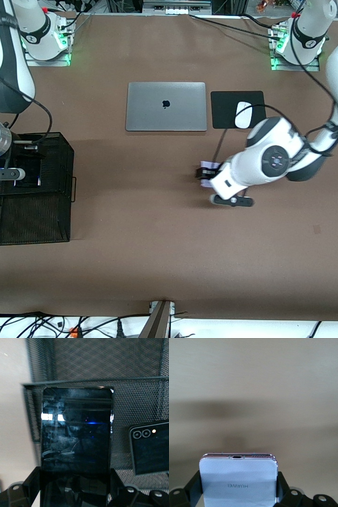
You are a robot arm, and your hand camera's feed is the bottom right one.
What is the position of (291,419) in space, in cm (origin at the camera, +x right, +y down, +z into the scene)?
(7.3, -0.5, 26.7)

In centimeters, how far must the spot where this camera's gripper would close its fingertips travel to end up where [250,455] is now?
4.7

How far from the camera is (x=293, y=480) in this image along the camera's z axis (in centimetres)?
31.1

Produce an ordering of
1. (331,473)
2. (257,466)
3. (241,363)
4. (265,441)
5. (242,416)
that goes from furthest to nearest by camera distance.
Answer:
(331,473) → (265,441) → (242,416) → (241,363) → (257,466)

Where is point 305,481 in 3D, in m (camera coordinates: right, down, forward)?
(0.123, 0.140, 0.325)

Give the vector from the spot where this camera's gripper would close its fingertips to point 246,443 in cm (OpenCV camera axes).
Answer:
(0.5, -2.5, 8.4)

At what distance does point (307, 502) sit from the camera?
10.4cm

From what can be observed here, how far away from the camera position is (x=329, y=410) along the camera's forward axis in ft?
0.962

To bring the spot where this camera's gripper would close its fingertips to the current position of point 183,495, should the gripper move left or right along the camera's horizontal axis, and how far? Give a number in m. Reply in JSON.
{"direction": "left", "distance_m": 0.037}

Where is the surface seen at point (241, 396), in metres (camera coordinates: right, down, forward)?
(-0.019, -0.043, 0.222)

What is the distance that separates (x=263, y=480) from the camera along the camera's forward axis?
0.424 feet

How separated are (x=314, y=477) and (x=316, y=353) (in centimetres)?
27.2

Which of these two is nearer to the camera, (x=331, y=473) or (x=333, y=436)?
(x=333, y=436)

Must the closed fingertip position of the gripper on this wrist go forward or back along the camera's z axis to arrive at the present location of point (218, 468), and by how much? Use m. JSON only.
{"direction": "back", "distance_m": 0.036}

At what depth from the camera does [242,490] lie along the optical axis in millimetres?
131

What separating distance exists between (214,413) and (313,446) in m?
0.225

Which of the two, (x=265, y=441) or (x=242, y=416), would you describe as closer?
(x=242, y=416)

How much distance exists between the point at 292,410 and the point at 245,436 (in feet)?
0.336

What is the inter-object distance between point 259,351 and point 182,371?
0.387 ft

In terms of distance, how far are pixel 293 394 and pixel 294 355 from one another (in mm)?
66

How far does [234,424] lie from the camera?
0.230 metres

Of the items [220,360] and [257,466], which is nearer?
[257,466]

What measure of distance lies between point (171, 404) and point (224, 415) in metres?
0.077

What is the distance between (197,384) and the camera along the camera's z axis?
19.5cm

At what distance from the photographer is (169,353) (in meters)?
0.174

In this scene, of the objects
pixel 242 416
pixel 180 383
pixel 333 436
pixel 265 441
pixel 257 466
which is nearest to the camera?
pixel 257 466

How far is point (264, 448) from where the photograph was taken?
0.263 metres
